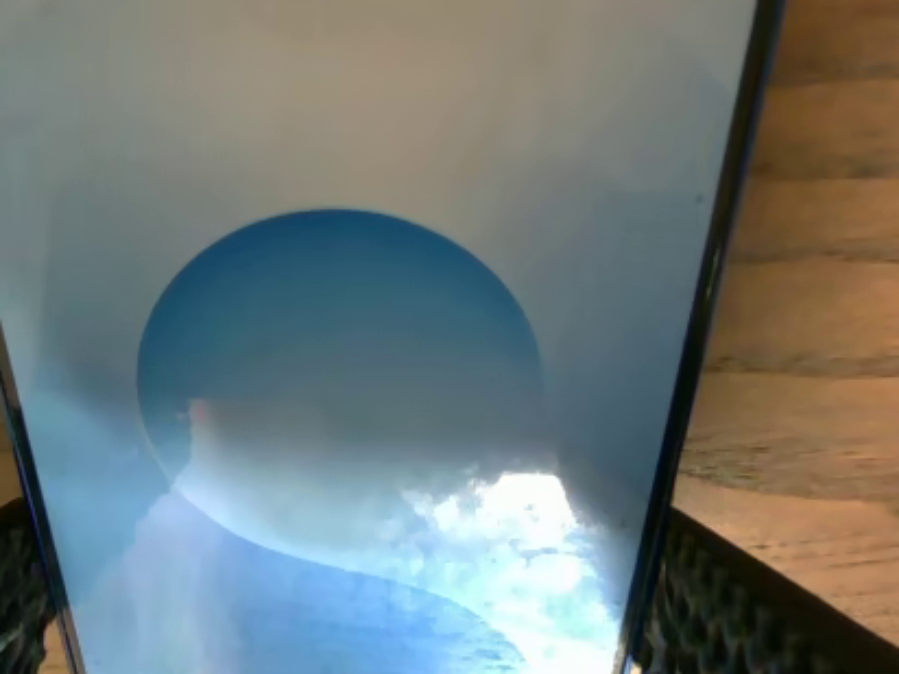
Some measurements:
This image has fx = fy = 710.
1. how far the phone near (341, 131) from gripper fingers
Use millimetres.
57
